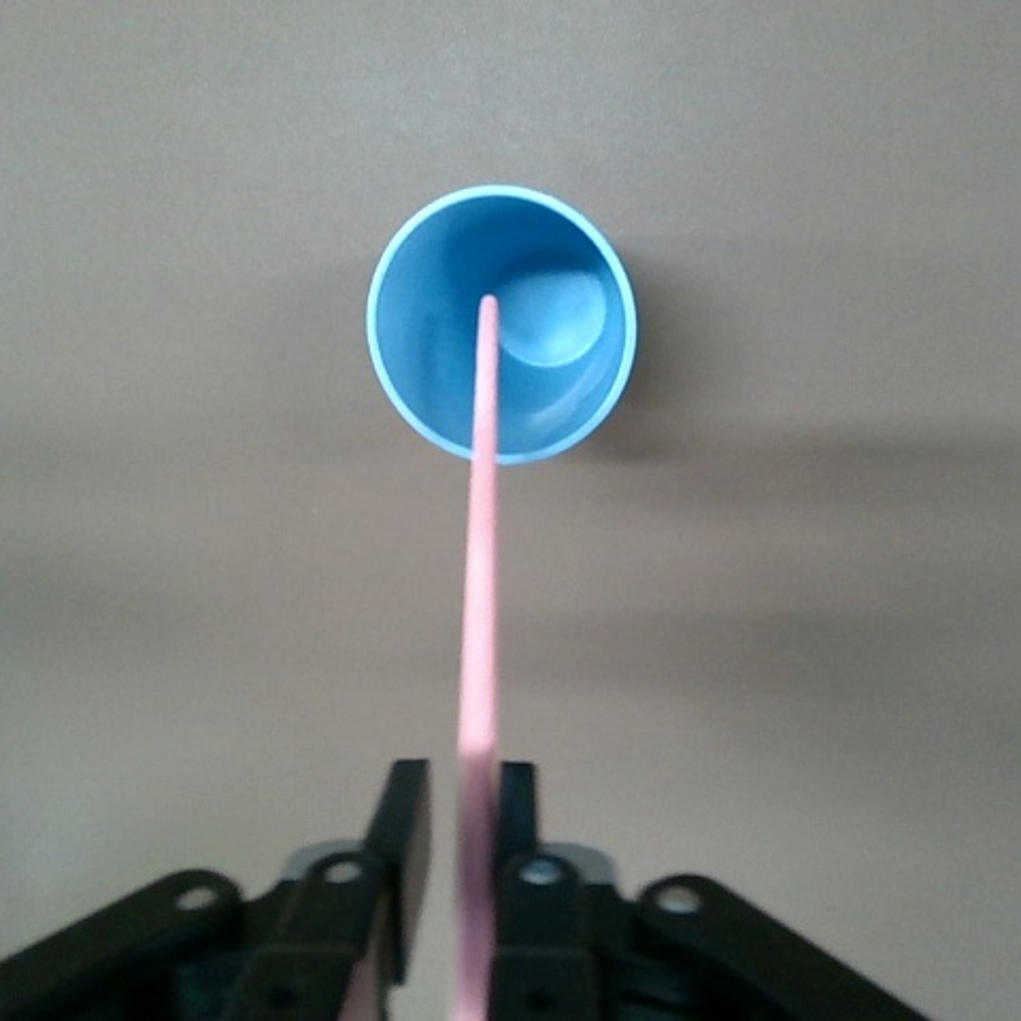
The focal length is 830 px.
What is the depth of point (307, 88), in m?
0.320
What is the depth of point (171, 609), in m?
0.400
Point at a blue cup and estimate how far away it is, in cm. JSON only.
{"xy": [509, 243], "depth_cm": 28.8}
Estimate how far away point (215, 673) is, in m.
0.407
